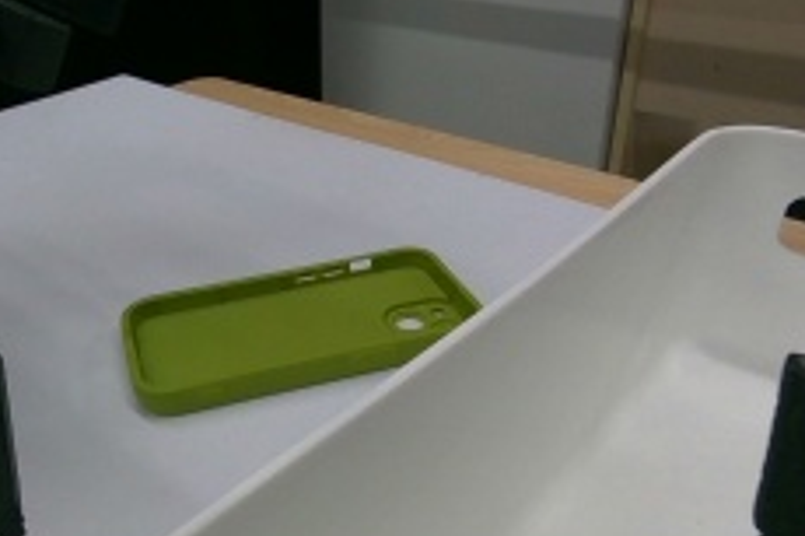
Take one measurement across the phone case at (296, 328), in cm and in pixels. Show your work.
True size ≈ 15.2 cm
Edges: (131, 362), (467, 294)
Size in pixels = √((467 - 131)² + (362 - 294)²) = 343 px
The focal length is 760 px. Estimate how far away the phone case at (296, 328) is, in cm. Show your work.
Depth = focal length × true size / size in pixels = 760 × 15.2 / 343 = 33.7 cm
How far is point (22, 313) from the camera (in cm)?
36.9
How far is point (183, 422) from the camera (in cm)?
29.4
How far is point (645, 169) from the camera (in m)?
1.593
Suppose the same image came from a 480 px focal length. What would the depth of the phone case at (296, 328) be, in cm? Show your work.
Depth = focal length × true size / size in pixels = 480 × 15.2 / 343 = 21.3 cm
